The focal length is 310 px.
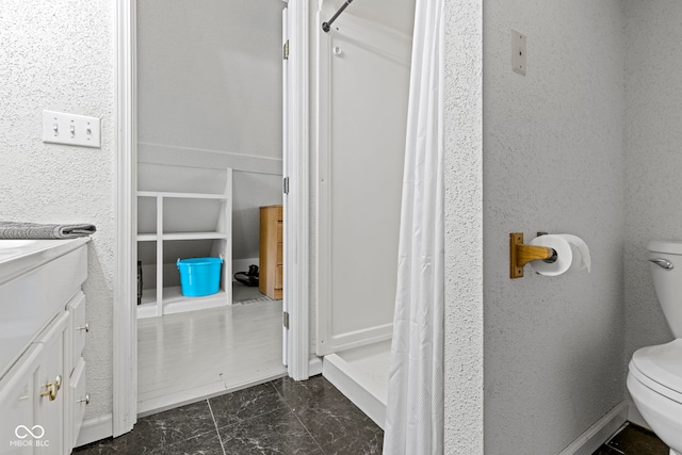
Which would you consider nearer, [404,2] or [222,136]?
[404,2]

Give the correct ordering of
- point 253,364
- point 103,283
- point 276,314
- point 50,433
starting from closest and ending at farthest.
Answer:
point 50,433
point 103,283
point 253,364
point 276,314

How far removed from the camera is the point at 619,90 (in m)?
1.21

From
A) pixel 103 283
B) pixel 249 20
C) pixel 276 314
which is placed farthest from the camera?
pixel 276 314

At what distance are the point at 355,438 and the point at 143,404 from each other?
92 cm

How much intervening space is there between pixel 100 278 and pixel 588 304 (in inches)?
68.5

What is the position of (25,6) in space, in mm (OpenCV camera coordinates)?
(-1047, -731, 1033)

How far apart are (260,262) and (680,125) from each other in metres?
3.18

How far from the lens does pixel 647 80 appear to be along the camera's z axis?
119cm

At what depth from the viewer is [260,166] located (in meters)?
3.08

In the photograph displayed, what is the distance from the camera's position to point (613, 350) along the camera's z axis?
1193 millimetres

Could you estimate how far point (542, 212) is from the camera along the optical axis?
856 mm

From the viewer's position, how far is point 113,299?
117cm

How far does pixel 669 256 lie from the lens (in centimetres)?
106

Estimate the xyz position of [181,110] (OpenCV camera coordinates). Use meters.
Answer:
(-1.25, -0.92, 2.45)

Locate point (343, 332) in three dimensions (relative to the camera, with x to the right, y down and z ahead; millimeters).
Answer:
(15, 584, 1726)

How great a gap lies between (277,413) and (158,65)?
7.74 ft

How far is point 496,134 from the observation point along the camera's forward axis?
73 cm

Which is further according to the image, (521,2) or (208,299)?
(208,299)

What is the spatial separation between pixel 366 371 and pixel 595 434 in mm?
930

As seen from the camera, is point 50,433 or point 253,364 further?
point 253,364

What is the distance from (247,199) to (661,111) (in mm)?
3075

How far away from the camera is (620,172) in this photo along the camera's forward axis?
1.21 metres
